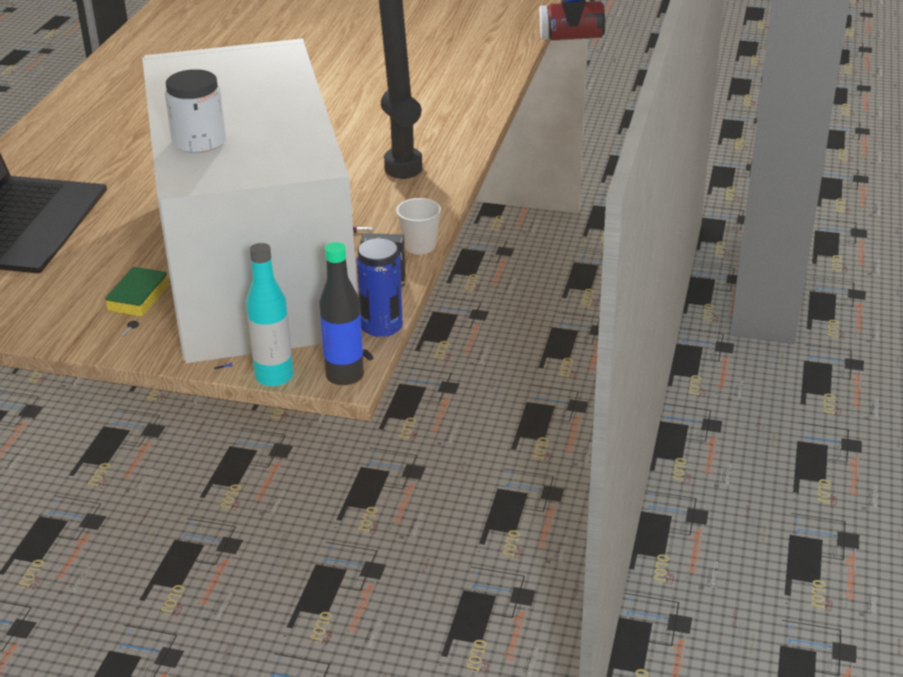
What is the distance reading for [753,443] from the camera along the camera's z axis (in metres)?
3.200

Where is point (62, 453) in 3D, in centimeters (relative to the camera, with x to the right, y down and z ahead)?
(-89.4, 26.4, 320.9)

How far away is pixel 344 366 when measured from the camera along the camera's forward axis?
212.3 cm

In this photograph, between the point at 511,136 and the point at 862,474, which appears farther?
the point at 511,136

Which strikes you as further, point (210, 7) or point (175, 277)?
point (210, 7)

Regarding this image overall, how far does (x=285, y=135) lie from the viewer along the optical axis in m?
2.182

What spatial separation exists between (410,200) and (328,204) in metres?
0.380

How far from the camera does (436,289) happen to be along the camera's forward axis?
373.5cm

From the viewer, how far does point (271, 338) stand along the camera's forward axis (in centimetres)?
209.3

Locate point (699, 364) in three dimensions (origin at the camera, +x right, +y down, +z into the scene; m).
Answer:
(0.612, 0.064, 3.447)

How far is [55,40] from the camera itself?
5.101 m

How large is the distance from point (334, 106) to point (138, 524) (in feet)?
3.246

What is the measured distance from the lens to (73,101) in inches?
116.36

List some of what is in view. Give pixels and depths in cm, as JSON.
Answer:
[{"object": "jar", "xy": [561, 27], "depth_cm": 267.6}, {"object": "bottle", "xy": [268, 322], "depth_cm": 207.6}]

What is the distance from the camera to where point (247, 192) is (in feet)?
6.722

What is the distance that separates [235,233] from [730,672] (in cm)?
129.8

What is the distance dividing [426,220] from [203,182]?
1.525 feet

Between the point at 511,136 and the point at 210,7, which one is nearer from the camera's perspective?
the point at 210,7
